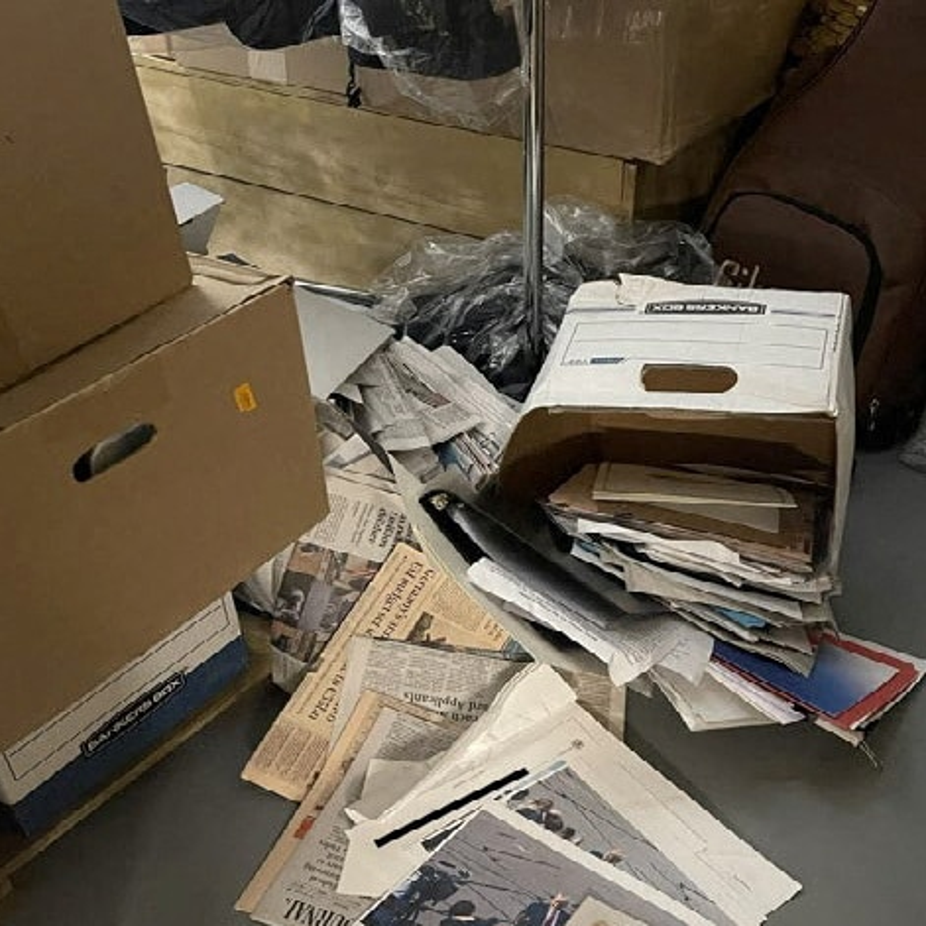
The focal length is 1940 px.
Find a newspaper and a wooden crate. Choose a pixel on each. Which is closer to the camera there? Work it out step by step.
Newspaper: at (457, 681), depth ≈ 191.5 cm
Wooden crate: at (372, 173), depth ≈ 239.4 cm
Comparison: 191.5 < 239.4
Closer to the camera: newspaper
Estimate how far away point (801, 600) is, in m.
1.847
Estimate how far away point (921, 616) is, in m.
2.011
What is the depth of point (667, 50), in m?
2.091
